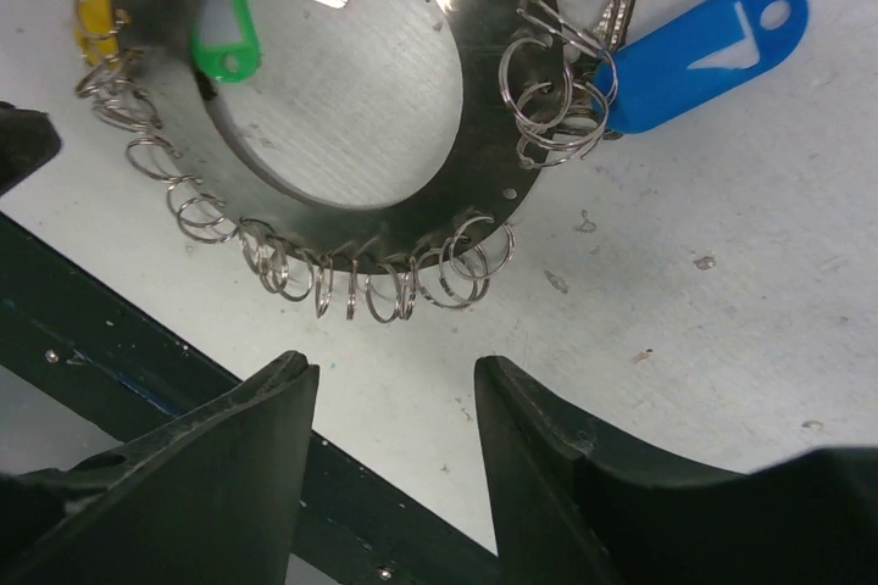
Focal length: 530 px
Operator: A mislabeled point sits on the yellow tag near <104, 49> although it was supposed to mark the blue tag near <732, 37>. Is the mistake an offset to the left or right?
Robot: left
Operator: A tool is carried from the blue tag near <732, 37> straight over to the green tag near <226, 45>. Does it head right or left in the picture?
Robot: left
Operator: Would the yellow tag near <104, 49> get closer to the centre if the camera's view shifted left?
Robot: yes
